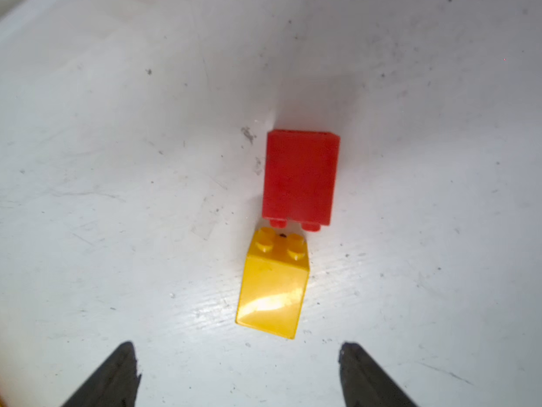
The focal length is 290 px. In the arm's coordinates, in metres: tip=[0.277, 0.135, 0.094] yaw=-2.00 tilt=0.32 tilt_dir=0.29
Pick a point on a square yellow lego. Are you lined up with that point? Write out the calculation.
Square yellow lego: at (274, 280)
Spot straight below the gripper: (254, 273)
Error right in the image ≈ 0.010 m
Error up in the image ≈ -0.003 m
Image right, in the arm's axes = (cos(yaw), sin(yaw)) = (cos(-2.00), sin(-2.00)) = (-0.416, -0.909)
Image up, in the arm's axes = (-sin(yaw), cos(yaw)) = (0.909, -0.416)
Move = error right · image right + error up · image up = 0.010 · (-0.416, -0.909) + (-0.003) · (0.909, -0.416) = (-0.007, -0.008) m
Target = tip + move = (0.277, 0.135) + (-0.007, -0.008) = (0.270, 0.127) m
Distance to move = √((-0.007)² + (-0.008)²) = 0.011 m
Lined up (within 0.02 m)? 0.011 < 0.02, so yes
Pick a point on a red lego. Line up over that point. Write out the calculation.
Red lego: at (300, 161)
Spot straight below the gripper: (254, 273)
Error right in the image ≈ 0.020 m
Error up in the image ≈ 0.053 m
Image right, in the arm's axes = (cos(yaw), sin(yaw)) = (cos(-2.00), sin(-2.00)) = (-0.416, -0.909)
Image up, in the arm's axes = (-sin(yaw), cos(yaw)) = (0.909, -0.416)
Move = error right · image right + error up · image up = 0.020 · (-0.416, -0.909) + 0.053 · (0.909, -0.416) = (0.040, -0.040) m
Target = tip + move = (0.277, 0.135) + (0.040, -0.040) = (0.317, 0.095) m
Distance to move = √(0.040² + (-0.040)²) = 0.057 m
Lined up before moving (within 0.02 m)? 0.057 ≥ 0.02, so no
